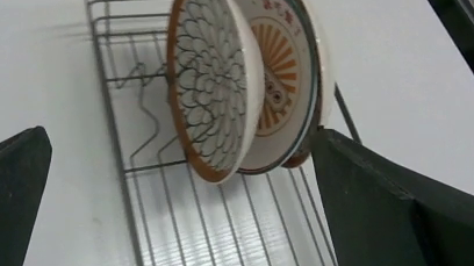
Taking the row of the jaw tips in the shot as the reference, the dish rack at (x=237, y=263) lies below it.
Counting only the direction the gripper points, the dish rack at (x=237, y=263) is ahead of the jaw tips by 8.2 cm.
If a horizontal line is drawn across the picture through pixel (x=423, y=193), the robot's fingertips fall above it.
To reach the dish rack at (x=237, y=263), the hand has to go right.
